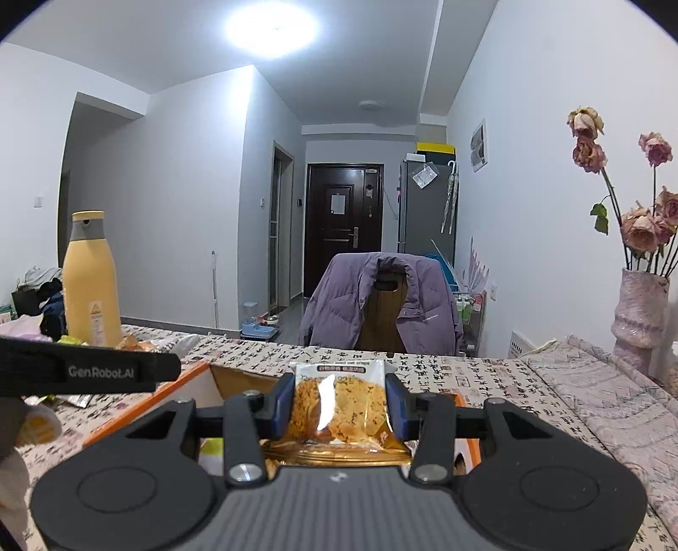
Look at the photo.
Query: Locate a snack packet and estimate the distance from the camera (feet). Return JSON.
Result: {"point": [339, 407], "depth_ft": 0.4}
